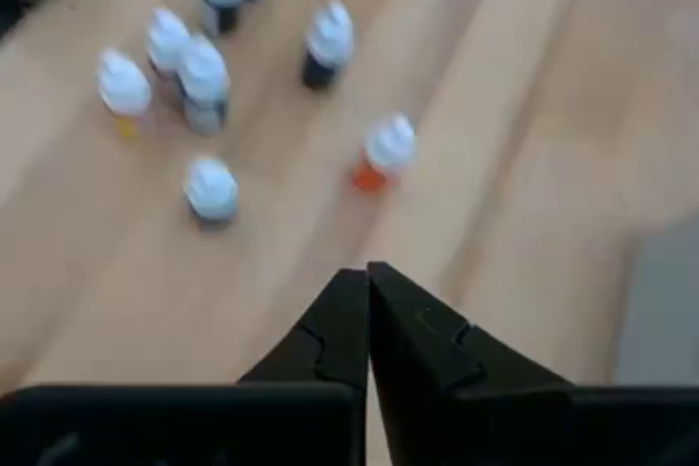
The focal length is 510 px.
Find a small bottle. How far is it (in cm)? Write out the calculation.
Position in the image: (388, 147)
Edges: (367, 138), (400, 171)
Size in the image = √((400 - 367)² + (171 - 138)²) = 47 px
Real size ≈ 1.9 cm
Depth = focal length × real size / size in the image = 510 × 1.9 / 47 = 20.6 cm
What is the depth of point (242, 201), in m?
0.217
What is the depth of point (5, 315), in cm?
18.9
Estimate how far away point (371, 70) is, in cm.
24.6
